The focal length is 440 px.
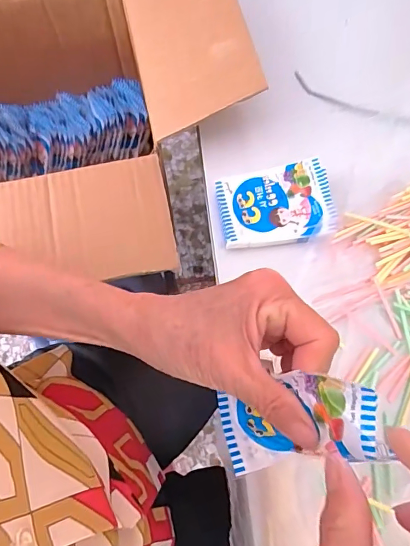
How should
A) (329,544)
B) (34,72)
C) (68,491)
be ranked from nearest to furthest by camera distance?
(329,544)
(68,491)
(34,72)

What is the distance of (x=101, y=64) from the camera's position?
0.632 m

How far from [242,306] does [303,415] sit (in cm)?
6.3

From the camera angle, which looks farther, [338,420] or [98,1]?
[98,1]

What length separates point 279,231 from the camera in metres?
0.416

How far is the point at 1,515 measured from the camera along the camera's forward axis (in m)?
0.207

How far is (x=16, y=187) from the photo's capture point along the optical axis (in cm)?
42.2

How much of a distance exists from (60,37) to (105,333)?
0.492 meters

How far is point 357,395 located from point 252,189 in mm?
267

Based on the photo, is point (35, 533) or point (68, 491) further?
point (68, 491)

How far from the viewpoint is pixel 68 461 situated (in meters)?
0.264

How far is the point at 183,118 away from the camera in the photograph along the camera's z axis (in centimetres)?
42.4

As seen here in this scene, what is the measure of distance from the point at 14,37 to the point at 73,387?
455mm

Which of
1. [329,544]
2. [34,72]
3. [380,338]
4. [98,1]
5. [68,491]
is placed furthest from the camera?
[34,72]

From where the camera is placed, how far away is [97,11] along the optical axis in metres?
0.548

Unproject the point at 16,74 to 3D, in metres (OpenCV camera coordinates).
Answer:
(-0.267, -0.282, 0.618)

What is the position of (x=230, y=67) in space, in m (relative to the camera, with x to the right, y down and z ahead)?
(0.025, -0.197, 0.417)

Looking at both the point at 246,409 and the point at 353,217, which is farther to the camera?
the point at 353,217

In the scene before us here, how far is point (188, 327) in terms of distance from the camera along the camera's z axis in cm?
22.8

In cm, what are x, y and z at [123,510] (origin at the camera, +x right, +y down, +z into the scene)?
(-5.8, 16.8, 30.9)

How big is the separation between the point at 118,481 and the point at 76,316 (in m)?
0.142

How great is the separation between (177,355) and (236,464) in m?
0.072

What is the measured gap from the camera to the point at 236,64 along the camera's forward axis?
0.414 metres
